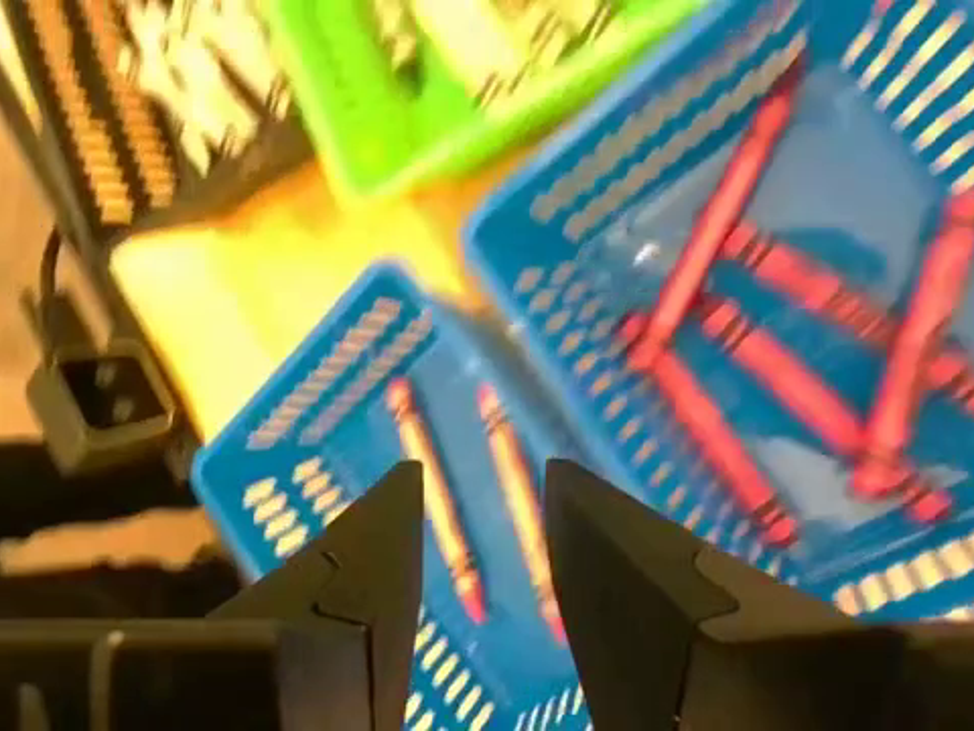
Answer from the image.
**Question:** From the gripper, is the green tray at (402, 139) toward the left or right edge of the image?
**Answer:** left

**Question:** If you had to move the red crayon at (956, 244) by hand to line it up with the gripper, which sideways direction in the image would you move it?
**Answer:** left

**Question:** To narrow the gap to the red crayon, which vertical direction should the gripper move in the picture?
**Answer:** up

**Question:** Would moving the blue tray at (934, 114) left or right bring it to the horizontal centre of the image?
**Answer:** left

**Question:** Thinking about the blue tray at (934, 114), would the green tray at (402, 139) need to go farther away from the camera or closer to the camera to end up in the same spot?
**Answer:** closer

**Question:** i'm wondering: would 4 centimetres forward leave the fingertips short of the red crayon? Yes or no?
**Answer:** Yes

